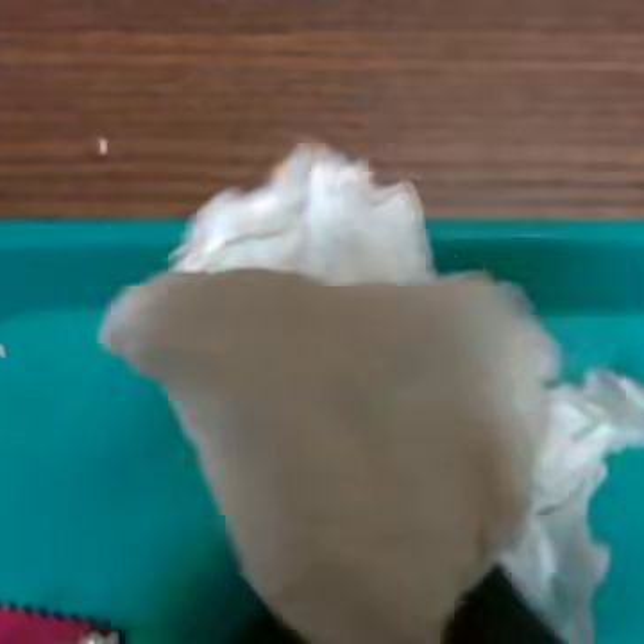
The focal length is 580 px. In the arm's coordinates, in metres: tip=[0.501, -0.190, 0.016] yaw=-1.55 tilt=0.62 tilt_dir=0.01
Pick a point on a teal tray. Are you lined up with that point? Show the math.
Teal tray: at (13, 489)
Spot straight below the gripper: (392, 529)
Error right in the image ≈ -0.073 m
Error up in the image ≈ 0.005 m
Image right, in the arm's axes = (cos(yaw), sin(yaw)) = (cos(-1.55), sin(-1.55)) = (0.021, -1.000)
Image up, in the arm's axes = (-sin(yaw), cos(yaw)) = (1.000, 0.021)
Move = error right × image right + error up × image up = -0.073 × (0.021, -1.000) + 0.005 × (1.000, 0.021) = (0.003, 0.073) m
New position = tip + move = (0.501, -0.190) + (0.003, 0.073) = (0.504, -0.117) m
Distance to move = √(0.003² + 0.073²) = 0.073 m
Lined up (within 0.02 m)? 0.073 ≥ 0.02, so no
